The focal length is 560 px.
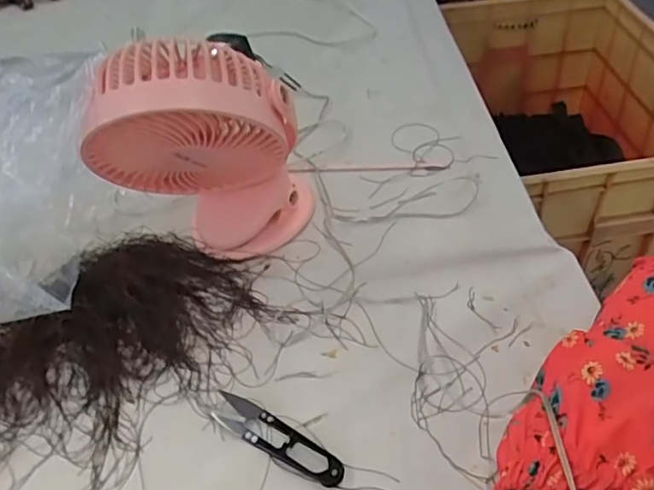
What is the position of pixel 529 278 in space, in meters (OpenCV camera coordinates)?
(0.163, 0.027, 0.433)

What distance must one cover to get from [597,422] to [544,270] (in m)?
0.192

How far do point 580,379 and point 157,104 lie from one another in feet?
0.942

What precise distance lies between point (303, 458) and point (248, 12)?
0.708 m

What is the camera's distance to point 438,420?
363 millimetres

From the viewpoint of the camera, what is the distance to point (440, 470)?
34.1cm

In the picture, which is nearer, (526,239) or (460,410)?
(460,410)

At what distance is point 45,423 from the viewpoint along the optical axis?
395 millimetres

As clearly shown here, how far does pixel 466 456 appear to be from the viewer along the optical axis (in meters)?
0.345

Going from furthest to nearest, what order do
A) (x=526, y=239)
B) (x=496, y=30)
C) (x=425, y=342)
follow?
(x=496, y=30)
(x=526, y=239)
(x=425, y=342)

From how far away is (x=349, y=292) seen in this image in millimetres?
443

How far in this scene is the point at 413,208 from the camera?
496 mm

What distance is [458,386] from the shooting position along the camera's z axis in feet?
1.239

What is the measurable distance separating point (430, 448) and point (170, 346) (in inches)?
8.00

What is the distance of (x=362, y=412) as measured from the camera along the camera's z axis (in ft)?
1.223

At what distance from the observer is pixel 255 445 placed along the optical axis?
361 millimetres

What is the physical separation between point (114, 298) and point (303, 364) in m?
0.147

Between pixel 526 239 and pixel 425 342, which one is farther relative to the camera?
pixel 526 239

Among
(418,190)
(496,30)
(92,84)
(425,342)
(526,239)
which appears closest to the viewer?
(92,84)

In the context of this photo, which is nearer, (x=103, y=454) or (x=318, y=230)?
(x=103, y=454)

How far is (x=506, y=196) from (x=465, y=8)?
98.5 cm

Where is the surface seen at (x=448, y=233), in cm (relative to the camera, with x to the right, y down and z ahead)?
(10.5, -1.0, 47.1)

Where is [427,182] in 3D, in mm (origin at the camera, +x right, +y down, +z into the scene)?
(95, -59, 519)
